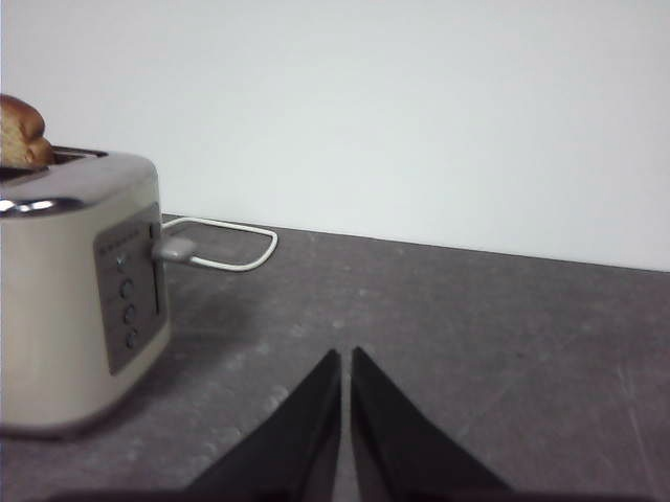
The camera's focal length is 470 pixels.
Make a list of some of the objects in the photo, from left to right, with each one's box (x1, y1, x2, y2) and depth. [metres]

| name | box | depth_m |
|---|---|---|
| cream toaster | [0, 147, 170, 435] | 0.303 |
| bread slice | [0, 94, 54, 169] | 0.349 |

